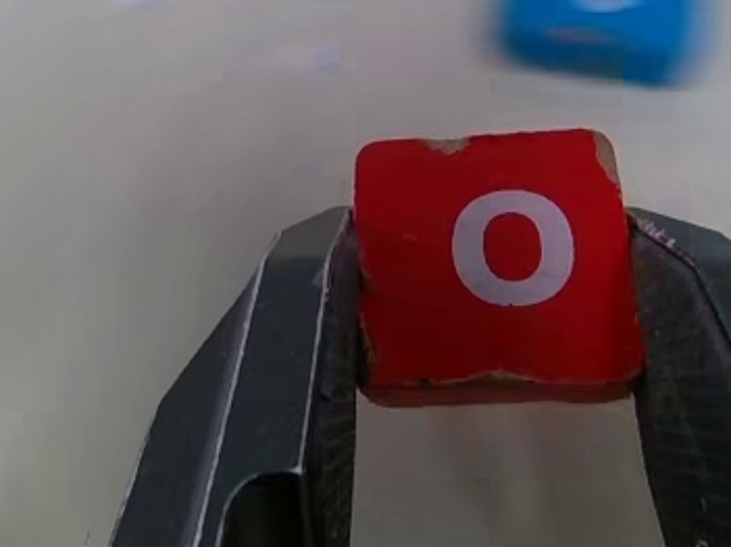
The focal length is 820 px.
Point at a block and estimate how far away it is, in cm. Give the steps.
Position in the image: (496, 298)
Opposite edges: (490, 135), (504, 401)
Span in the image = √((504 - 490)² + (401 - 135)²) = 266 px
True span ≈ 3.2 cm
Depth = focal length × true span / span in the image = 820 × 3.2 / 266 = 9.9 cm
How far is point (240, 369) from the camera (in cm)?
6.9
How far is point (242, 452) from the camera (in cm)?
6.2
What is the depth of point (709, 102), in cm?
11.9
